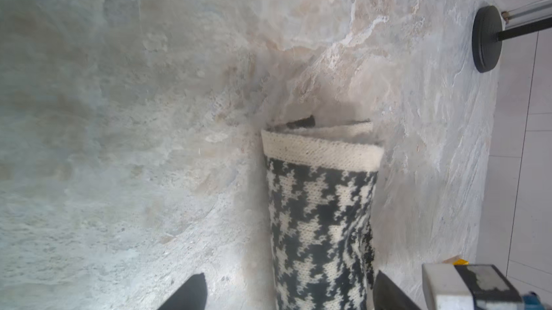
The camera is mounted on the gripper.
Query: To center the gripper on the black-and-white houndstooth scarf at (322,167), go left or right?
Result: right
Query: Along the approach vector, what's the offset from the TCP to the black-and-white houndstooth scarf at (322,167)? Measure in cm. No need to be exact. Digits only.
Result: 6
